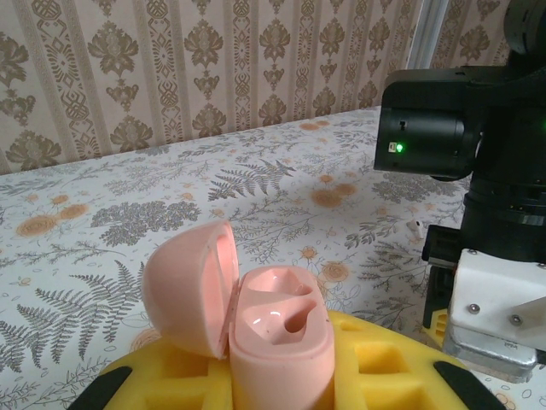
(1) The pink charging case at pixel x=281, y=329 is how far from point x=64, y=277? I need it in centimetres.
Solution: 34.1 centimetres
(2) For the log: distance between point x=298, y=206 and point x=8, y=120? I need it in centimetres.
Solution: 42.1 centimetres
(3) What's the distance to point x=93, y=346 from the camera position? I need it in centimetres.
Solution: 27.3 centimetres
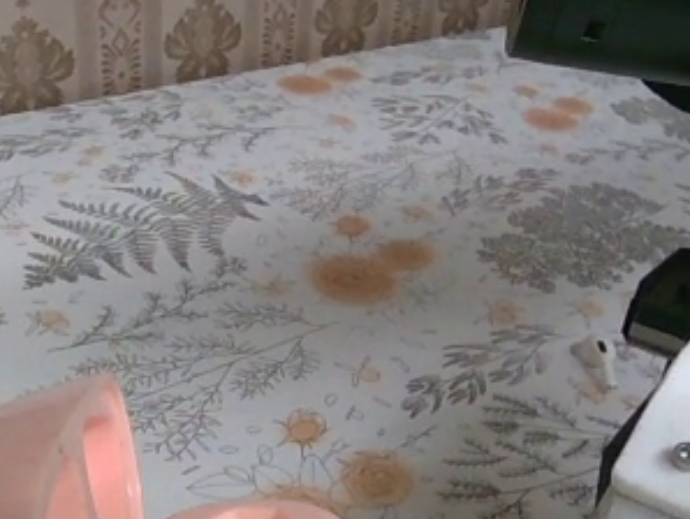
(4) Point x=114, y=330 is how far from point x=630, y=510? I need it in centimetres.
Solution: 28.4 centimetres
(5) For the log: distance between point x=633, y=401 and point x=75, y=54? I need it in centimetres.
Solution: 43.1 centimetres
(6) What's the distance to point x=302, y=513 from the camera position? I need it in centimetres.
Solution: 9.1 centimetres
